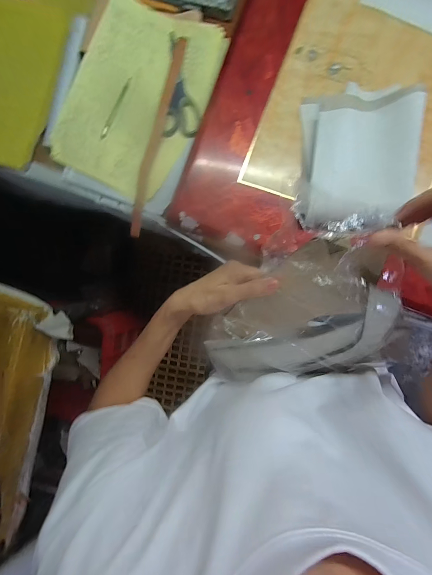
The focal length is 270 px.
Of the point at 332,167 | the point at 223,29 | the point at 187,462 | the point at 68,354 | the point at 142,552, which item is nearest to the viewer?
the point at 142,552

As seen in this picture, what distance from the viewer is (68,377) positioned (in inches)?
42.78

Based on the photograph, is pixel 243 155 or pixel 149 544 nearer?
pixel 149 544

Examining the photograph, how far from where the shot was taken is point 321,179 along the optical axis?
427 mm

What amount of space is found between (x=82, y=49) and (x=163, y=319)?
0.55m

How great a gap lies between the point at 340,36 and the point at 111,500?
2.258 feet

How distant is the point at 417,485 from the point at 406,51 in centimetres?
59.4

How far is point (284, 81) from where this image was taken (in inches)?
17.69

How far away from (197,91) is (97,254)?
82.3cm

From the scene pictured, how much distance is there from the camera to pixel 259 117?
0.46 meters

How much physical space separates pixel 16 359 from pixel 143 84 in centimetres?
62.6

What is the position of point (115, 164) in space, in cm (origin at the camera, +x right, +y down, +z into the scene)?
(-19.0, -23.4, 50.5)

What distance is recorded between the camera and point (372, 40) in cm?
43.5

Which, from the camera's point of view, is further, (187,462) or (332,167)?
(332,167)

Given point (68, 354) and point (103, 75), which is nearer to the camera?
point (103, 75)

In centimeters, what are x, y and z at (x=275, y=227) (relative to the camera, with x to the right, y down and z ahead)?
(9.9, -10.0, 44.3)

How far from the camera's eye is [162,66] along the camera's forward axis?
0.51m

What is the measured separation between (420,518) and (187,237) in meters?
0.44

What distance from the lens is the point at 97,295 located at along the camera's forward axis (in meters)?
1.13

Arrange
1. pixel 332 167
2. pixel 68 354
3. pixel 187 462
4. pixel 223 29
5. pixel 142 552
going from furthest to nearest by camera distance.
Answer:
pixel 68 354 > pixel 223 29 > pixel 332 167 > pixel 187 462 > pixel 142 552

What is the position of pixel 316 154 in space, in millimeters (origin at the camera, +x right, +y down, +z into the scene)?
(162, -213, 428)

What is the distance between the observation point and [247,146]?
1.499ft

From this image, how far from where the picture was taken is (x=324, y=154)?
0.42m
